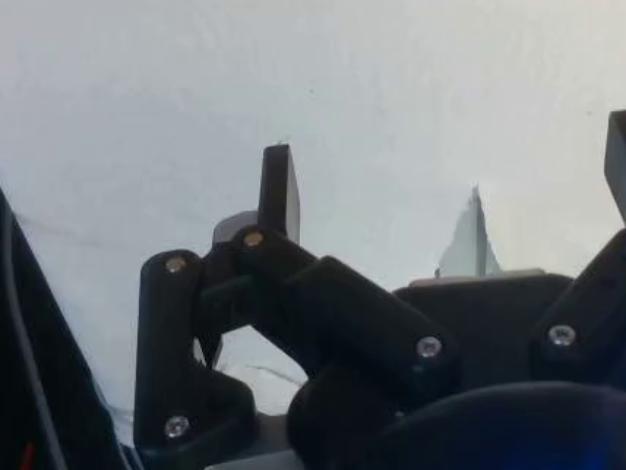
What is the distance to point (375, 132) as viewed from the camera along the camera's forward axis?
0.665 metres

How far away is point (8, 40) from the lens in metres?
0.627

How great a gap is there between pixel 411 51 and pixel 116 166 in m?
0.249

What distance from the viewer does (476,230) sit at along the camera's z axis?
727 mm

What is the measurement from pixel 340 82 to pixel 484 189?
15.1 cm

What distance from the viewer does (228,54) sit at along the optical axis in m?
0.624

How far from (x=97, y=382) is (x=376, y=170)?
402 millimetres

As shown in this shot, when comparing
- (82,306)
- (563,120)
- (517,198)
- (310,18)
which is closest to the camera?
(310,18)

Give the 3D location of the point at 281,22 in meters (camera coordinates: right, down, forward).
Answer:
(-0.021, -0.142, 0.604)

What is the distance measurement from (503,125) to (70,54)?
31.2cm

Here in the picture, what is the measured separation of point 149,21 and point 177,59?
0.108ft

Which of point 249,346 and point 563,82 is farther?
point 249,346

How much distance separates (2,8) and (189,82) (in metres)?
0.130

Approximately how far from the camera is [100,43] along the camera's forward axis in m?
0.624

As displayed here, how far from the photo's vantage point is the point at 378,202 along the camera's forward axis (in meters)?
0.714

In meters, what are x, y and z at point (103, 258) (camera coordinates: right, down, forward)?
(-0.182, 0.021, 0.781)

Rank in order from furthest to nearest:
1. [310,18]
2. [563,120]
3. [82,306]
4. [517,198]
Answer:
[82,306] → [517,198] → [563,120] → [310,18]

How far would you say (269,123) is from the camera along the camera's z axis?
66.5 centimetres

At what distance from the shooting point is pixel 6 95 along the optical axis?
661mm

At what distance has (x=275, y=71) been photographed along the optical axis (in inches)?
24.84

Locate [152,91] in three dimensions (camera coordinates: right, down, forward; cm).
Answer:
(-11.5, -10.3, 65.1)

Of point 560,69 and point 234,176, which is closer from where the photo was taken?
point 560,69

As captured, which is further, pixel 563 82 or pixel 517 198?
pixel 517 198
